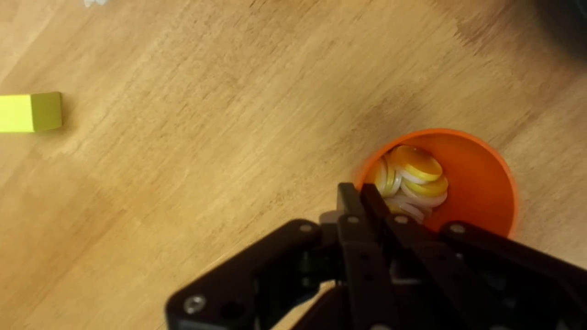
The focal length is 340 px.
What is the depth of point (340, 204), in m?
0.15
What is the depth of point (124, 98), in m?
0.27
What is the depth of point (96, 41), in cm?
26.9
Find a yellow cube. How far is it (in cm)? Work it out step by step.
Position in the image: (29, 110)
Endpoints: (29, 94), (31, 131)
Span in pixels = √((31 − 29)² + (131 − 94)²) = 37 px
Actual span ≈ 2.8 cm
Distance = focal length × actual span ÷ span in pixels = 340 × 2.8 ÷ 37 = 25.7 cm
